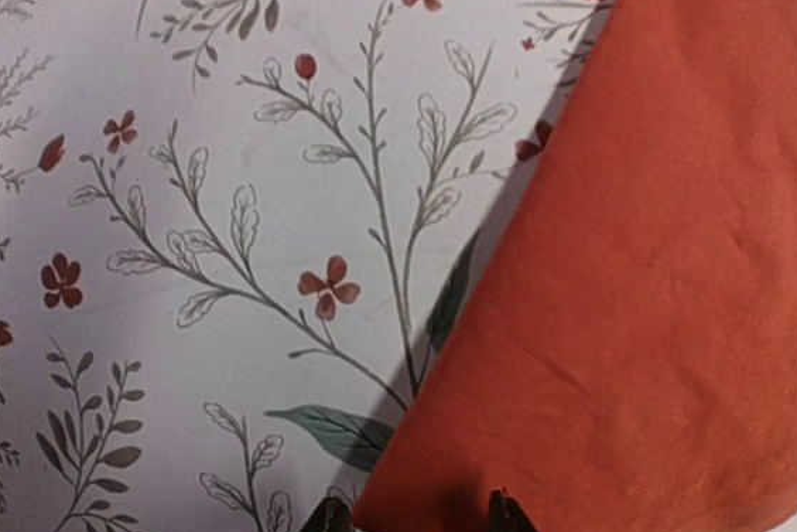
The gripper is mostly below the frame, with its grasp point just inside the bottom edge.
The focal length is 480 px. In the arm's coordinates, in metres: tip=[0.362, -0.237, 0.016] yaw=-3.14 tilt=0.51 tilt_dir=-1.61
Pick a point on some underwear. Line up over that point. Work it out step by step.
Underwear: at (676, 295)
Going straight down, the gripper lands at: (418, 501)
Gap right in the image ≈ 0.063 m
Gap up in the image ≈ 0.047 m
Image right, in the arm's axes = (cos(yaw), sin(yaw)) = (cos(-3.14), sin(-3.14)) = (-1.000, -0.002)
Image up, in the arm's axes = (-sin(yaw), cos(yaw)) = (0.002, -1.000)
Move = gap right × image right + gap up × image up = 0.063 × (-1.000, -0.002) + 0.047 × (0.002, -1.000) = (-0.063, -0.047) m
Target = tip + move = (0.362, -0.237) + (-0.063, -0.047) = (0.299, -0.284) m
Length of the move = √((-0.063)² + (-0.047)²) = 0.079 m
Lined up before moving (within 0.02 m)? 0.079 ≥ 0.02, so no
